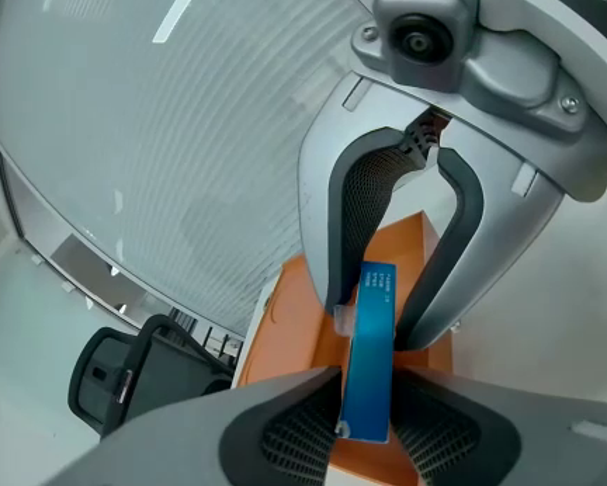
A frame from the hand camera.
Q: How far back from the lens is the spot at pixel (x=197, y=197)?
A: 554 millimetres.
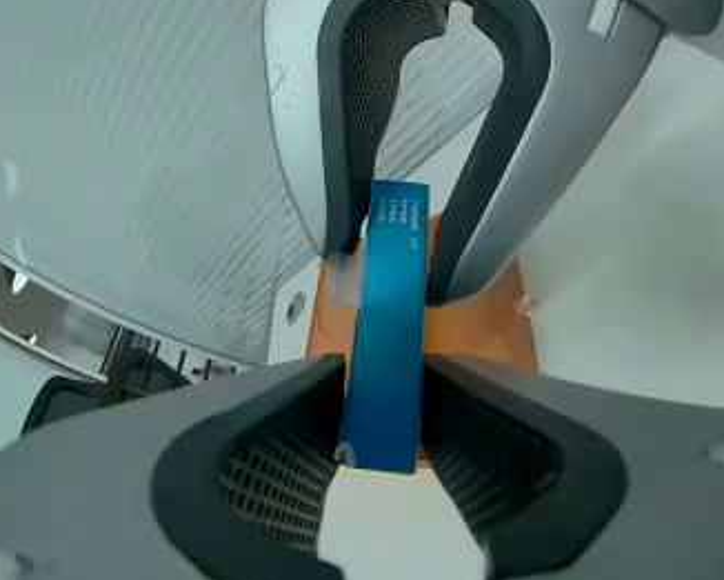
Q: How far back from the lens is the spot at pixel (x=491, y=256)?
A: 104 millimetres.
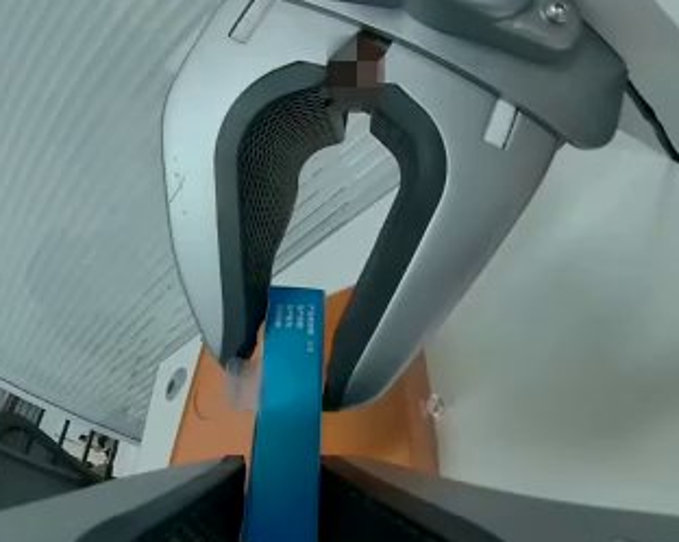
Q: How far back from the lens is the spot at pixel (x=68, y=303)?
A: 513 millimetres.
